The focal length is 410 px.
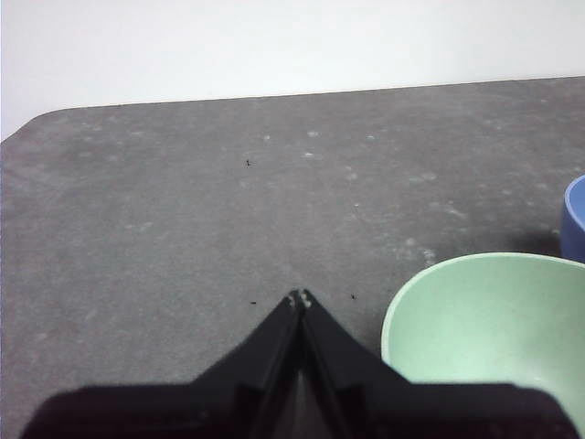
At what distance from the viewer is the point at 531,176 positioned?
1.535ft

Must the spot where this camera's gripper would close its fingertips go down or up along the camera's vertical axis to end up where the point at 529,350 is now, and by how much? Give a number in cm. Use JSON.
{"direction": "down", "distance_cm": 4.6}

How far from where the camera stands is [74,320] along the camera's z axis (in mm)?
300

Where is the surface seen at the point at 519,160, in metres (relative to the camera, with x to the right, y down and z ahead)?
(0.264, -0.072, 0.502)

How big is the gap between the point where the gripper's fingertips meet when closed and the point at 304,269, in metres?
0.208

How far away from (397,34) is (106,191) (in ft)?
1.861

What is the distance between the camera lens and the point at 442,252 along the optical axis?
35.4 centimetres

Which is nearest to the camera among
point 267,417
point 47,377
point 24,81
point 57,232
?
point 267,417

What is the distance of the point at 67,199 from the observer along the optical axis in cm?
45.3

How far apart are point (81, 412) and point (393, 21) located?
0.802 meters

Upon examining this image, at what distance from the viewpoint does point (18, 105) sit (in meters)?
0.730

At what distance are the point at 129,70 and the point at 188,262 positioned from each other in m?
0.515

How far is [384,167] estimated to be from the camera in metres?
0.499

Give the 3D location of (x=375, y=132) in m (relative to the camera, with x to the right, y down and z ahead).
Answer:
(0.109, -0.127, 0.598)

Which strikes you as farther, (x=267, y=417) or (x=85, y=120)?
(x=85, y=120)

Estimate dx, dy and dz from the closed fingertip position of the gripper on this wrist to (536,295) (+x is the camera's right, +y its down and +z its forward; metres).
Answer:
(0.129, 0.015, 0.095)

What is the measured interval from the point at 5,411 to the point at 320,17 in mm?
694

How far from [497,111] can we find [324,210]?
405mm

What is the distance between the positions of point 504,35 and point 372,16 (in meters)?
0.254

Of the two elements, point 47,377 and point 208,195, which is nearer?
point 47,377

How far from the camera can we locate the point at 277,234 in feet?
1.261

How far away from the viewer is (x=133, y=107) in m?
0.737

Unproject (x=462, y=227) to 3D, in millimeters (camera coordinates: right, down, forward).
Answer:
(151, 7, 385)

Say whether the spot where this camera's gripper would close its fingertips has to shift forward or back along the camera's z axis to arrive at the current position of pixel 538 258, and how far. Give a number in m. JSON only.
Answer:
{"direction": "forward", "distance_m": 0.091}

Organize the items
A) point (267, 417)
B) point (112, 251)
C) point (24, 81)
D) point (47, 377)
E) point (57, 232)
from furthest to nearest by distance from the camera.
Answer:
point (24, 81), point (57, 232), point (112, 251), point (47, 377), point (267, 417)

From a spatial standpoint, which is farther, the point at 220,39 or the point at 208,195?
the point at 220,39

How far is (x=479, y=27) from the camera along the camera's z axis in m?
0.758
